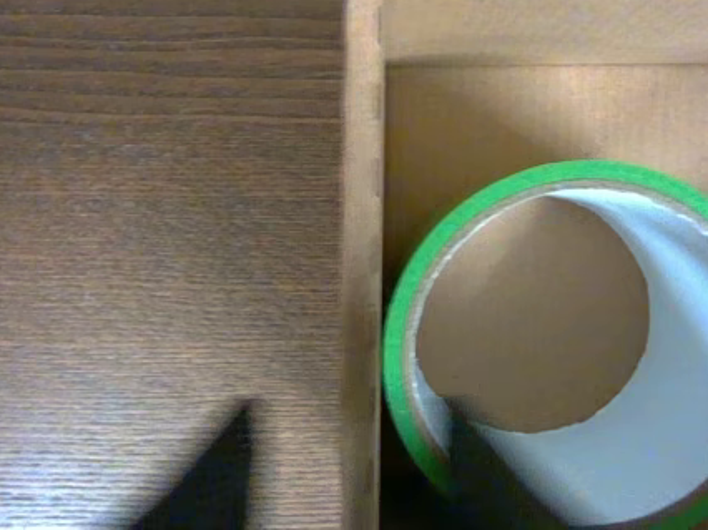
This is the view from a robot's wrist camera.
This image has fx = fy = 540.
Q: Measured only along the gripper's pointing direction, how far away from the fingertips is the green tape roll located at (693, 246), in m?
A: About 0.043m, forward only.
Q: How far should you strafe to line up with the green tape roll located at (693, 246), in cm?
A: 8.1cm to the right.
